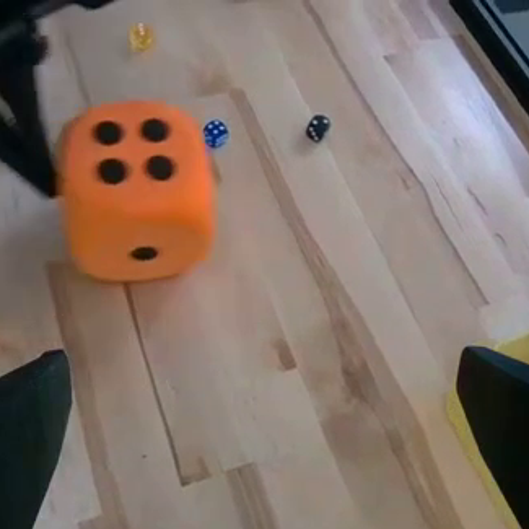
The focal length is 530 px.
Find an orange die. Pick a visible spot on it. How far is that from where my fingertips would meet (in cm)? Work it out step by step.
Where the fingertips would meet: at (280, 381), depth ≈ 10.9 cm
Orange die: at (131, 153), depth ≈ 27.9 cm
Forward = object depth − fingertip depth = 27.9 − 10.9 = 17.0 cm
Right of the fingertips ≈ -6.2 cm
Down from the fingertips ≈ -9.0 cm
Distance = √(forward² + right² + down²) = √(17.0² + (-6.2)² + (-9.0)²) = 20.2 cm
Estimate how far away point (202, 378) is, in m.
0.316
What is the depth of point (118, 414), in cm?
30.2
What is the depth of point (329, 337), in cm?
33.7
